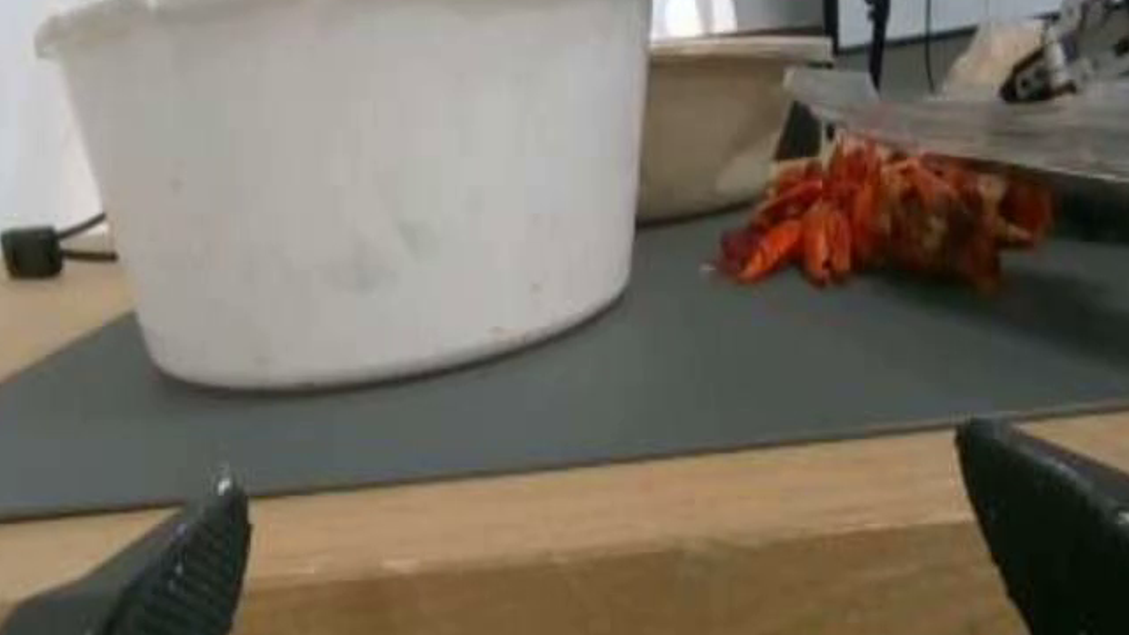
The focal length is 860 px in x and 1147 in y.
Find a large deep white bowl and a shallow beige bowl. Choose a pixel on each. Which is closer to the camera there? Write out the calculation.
Large deep white bowl: at (364, 161), depth ≈ 24.4 cm
Shallow beige bowl: at (717, 108), depth ≈ 45.2 cm
Compare the depths: 24.4 < 45.2
Answer: large deep white bowl
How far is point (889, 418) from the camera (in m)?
0.186
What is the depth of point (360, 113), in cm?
24.0
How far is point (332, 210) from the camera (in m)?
0.248
